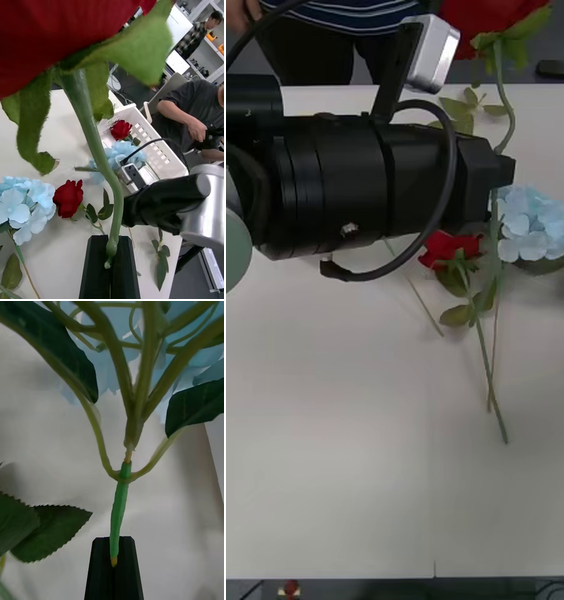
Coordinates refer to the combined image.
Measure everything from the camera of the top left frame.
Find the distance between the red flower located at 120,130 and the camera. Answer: 70.6 cm
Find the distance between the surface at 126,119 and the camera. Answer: 78.7 cm
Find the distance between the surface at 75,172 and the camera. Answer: 52.9 cm
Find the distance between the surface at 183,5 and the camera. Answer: 335.4 cm
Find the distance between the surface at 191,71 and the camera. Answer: 372.2 cm
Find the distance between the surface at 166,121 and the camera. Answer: 107.5 cm
